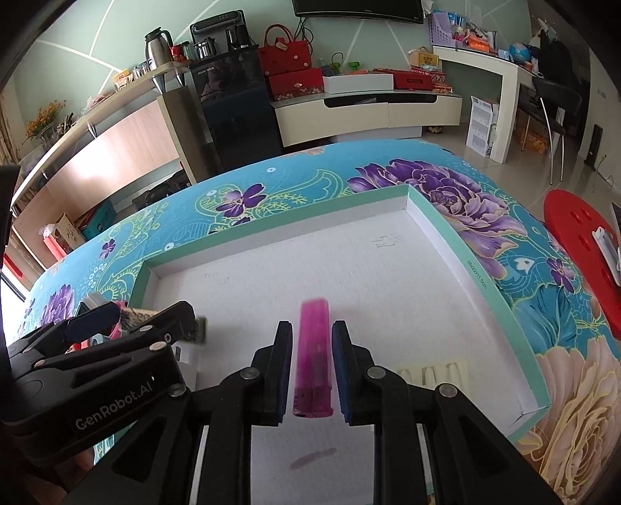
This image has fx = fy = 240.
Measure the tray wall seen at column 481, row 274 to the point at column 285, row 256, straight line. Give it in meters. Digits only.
0.165
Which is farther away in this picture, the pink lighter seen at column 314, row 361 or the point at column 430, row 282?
point at column 430, row 282
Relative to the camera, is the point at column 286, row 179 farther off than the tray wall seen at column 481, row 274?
Yes
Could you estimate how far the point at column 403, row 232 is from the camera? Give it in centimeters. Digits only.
21.1
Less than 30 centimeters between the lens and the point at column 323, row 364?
Yes
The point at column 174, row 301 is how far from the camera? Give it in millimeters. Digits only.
203
